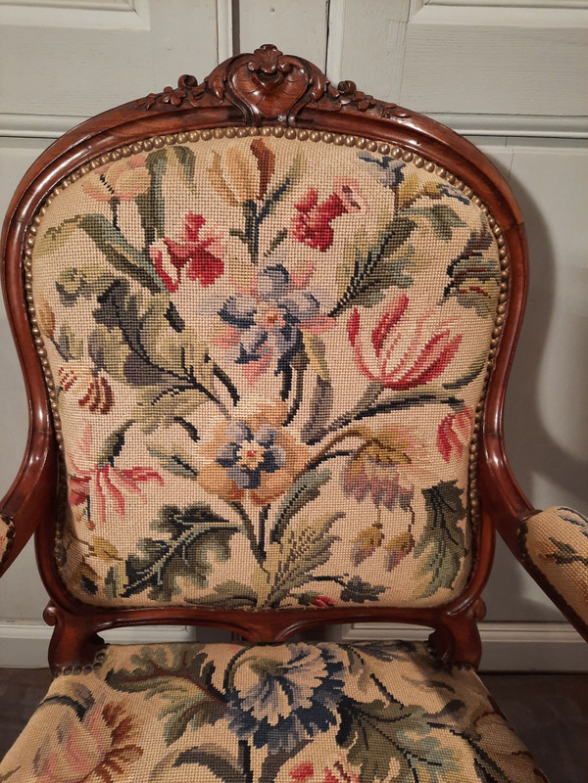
the chair back panel located at (264, 371) distance from lens (inches): 28.7
pixel (406, 355) depth (inches): 28.8
the carved floral wood ornament located at (269, 89) z distance from camera (inches): 27.8
pixel (92, 503) observed depth (inches): 29.6
true distance pixel (406, 355) to the chair back panel located at (264, 371) (inches): 5.9
estimated 3D distance, the carved floral wood ornament located at (269, 89) to pixel (265, 201) (inches): 4.6
depth reading for pixel (265, 201) (inches): 27.5
pixel (466, 203) range from camera (inches): 28.2
